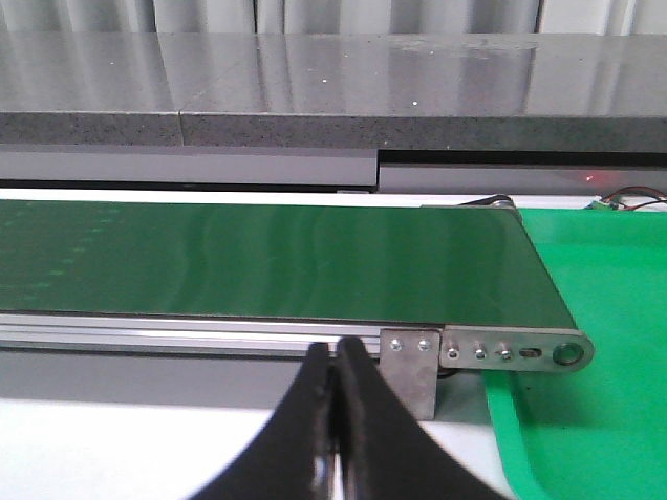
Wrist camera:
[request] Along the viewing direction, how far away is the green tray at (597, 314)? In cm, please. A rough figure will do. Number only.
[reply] 41
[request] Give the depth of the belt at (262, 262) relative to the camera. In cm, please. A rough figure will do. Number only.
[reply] 35
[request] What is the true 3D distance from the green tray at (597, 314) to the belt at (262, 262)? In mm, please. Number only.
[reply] 265
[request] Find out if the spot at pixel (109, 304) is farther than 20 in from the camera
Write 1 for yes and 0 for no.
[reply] 0
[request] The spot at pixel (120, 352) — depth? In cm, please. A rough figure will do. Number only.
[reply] 37
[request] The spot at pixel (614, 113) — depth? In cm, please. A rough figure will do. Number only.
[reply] 56
